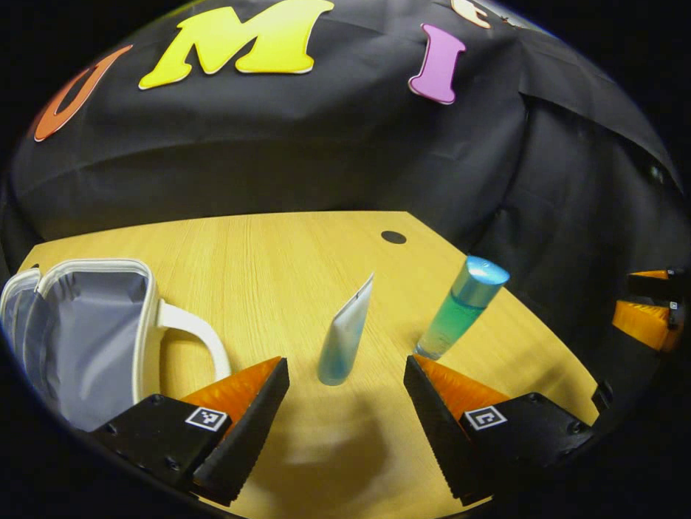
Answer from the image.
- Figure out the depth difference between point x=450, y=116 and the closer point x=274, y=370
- Approximately 0.310 m.
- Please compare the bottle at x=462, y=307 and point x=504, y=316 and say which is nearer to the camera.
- The bottle at x=462, y=307.
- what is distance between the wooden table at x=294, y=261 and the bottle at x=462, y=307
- Approximately 0.238 m.
